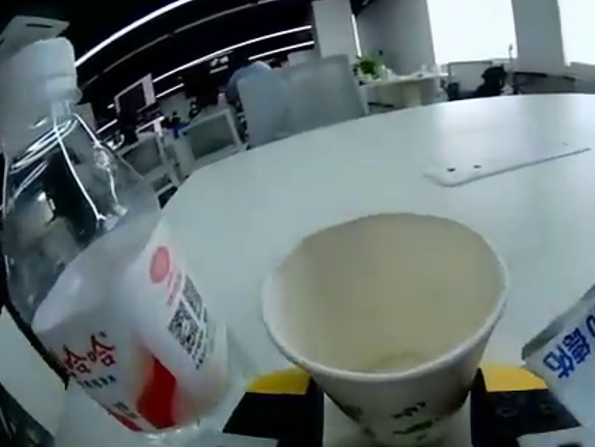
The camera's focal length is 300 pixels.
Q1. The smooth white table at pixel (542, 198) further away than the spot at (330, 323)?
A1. Yes.

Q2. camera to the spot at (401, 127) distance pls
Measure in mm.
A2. 597 millimeters.

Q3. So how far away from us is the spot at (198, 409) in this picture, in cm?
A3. 7.6 centimeters.

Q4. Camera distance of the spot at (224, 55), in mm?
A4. 2812 millimeters.

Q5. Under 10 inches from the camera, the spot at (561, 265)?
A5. Yes.

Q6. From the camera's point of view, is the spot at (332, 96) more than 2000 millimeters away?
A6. No.

